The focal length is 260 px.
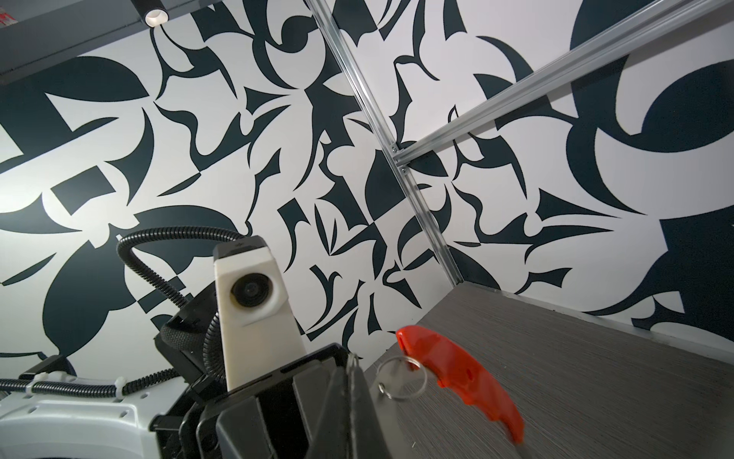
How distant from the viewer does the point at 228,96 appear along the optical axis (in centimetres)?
64.0

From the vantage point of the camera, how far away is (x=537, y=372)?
0.442m

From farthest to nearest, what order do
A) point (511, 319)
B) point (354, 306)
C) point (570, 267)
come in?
point (354, 306)
point (511, 319)
point (570, 267)

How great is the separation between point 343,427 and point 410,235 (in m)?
0.767

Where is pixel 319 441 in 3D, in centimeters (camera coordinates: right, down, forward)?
(-0.7, 4.7, 6.1)

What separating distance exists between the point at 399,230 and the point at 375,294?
0.643 ft

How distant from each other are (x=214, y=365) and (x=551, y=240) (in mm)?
586

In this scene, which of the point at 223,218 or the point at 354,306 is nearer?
the point at 223,218

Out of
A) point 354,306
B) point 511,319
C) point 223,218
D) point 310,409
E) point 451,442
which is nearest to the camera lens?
point 310,409

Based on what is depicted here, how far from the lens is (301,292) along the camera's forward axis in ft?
2.317

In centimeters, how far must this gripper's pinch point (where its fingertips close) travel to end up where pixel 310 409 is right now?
5.0

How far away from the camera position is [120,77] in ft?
1.871

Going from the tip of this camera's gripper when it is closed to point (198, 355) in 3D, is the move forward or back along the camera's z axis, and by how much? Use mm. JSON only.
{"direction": "forward", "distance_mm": 102}

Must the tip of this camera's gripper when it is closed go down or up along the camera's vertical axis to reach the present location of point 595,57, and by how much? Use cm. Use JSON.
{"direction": "up", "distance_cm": 24.1}

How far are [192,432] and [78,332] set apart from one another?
672mm

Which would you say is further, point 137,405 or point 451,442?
point 451,442

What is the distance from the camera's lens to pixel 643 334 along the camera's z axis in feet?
1.345

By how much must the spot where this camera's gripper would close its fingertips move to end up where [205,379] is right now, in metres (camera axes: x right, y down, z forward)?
(-0.116, 0.061, 0.114)

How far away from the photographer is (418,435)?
46.6cm

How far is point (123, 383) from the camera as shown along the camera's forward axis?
25.8 centimetres

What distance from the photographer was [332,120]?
28.49 inches

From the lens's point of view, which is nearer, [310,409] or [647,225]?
[310,409]

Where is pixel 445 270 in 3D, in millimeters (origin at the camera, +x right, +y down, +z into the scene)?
(313, 117, 839)

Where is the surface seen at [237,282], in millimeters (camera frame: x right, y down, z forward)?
(-58, 24, 132)

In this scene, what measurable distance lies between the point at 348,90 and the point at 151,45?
47.5 centimetres

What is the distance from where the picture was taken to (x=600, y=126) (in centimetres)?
34.9

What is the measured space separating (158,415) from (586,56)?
57.2 cm
